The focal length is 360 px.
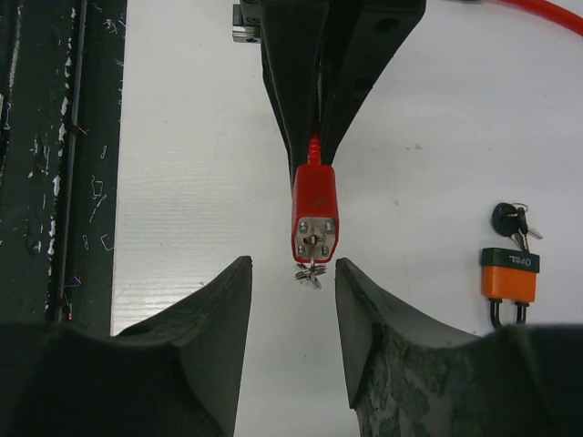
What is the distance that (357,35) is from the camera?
0.123 m

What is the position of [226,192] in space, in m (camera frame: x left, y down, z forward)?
(0.057, -0.025, 0.299)

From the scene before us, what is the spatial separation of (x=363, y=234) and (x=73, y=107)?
0.891 feet

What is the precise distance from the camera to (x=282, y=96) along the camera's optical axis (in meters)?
0.153

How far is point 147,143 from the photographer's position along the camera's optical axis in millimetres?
299

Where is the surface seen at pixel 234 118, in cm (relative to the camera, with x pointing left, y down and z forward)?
(5.3, -9.2, 31.5)

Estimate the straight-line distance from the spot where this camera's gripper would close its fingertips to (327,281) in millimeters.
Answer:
151

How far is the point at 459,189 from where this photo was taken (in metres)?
0.331

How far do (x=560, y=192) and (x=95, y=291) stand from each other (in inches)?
17.08

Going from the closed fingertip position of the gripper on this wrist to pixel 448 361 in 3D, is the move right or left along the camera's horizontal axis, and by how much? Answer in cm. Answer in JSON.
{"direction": "right", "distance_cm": 2.0}

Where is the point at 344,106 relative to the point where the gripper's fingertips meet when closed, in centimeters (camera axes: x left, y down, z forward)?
(-2.3, -7.0, 0.8)

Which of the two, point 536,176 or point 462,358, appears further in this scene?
point 536,176

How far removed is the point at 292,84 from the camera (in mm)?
147

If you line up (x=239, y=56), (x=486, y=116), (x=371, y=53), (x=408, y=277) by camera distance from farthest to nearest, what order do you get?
(x=486, y=116) > (x=239, y=56) > (x=408, y=277) > (x=371, y=53)

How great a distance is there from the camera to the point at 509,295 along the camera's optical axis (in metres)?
0.295

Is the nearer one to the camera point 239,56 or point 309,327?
point 309,327

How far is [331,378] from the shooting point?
0.912 ft

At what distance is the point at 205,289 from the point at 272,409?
0.202m

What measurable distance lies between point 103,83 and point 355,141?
23.1 centimetres

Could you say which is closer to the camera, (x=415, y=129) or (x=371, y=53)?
(x=371, y=53)

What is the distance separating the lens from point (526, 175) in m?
0.345

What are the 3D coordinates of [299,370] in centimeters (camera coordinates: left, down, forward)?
(-0.4, 11.5, 27.6)

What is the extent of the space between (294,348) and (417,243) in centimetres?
13.9

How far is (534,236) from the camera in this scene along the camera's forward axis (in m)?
0.331

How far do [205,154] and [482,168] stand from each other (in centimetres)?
25.8

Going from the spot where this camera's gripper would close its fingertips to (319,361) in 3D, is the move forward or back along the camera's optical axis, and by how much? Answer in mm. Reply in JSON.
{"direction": "forward", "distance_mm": 130}

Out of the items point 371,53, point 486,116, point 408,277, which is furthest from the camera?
point 486,116
